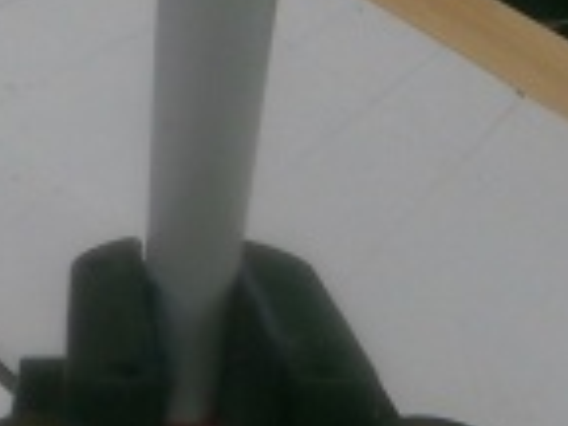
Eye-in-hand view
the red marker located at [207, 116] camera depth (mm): 82
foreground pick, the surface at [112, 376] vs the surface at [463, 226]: surface at [112, 376]
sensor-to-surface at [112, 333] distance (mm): 82
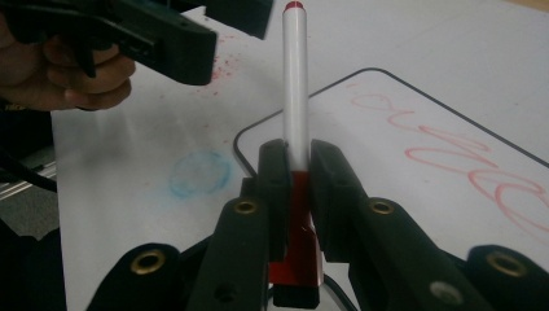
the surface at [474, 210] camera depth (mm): 168
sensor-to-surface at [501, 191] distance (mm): 173
